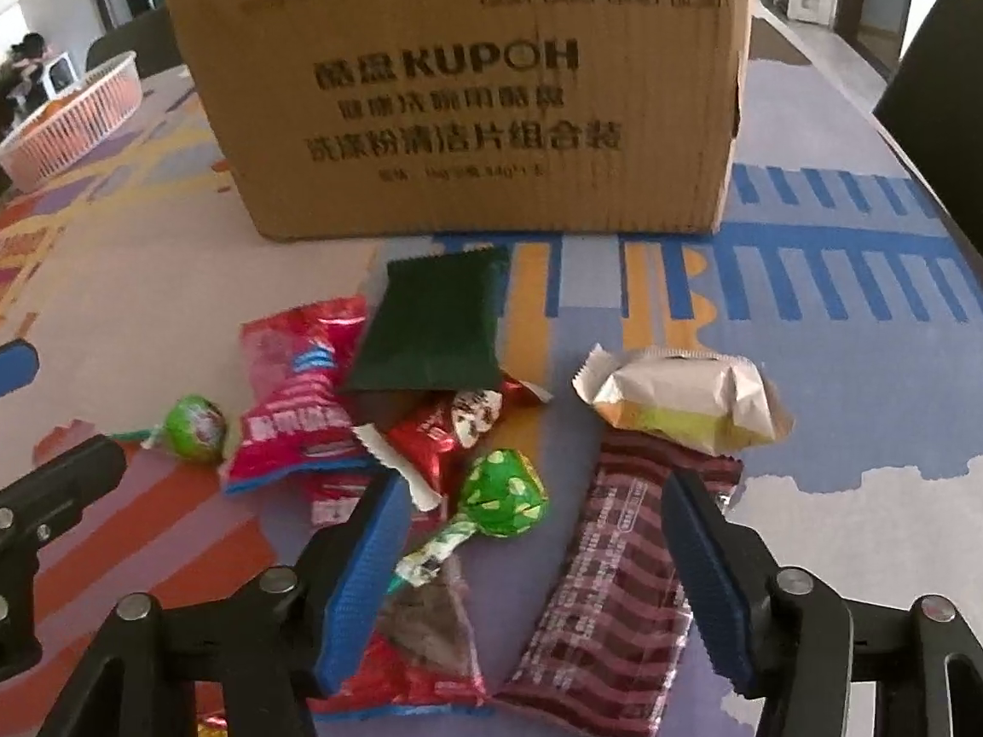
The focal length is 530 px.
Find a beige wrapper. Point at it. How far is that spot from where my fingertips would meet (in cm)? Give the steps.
Where the fingertips would meet: pixel (540, 481), depth ≈ 12.9 cm
Beige wrapper: pixel (705, 401), depth ≈ 14.3 cm
Ahead = object depth - fingertip depth = 14.3 - 12.9 = 1.4 cm
Right of the fingertips ≈ 4.7 cm
Down from the fingertips ≈ -1.8 cm
Total distance = sqrt(ahead^2 + right^2 + down^2) = sqrt(1.4^2 + 4.7^2 + (-1.8)^2) = 5.2 cm
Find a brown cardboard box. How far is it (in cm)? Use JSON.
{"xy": [516, 58], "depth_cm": 16.8}
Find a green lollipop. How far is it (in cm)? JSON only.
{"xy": [501, 501], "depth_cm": 13.6}
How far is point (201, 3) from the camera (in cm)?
14.7
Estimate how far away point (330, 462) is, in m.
0.152
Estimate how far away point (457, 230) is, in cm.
23.8
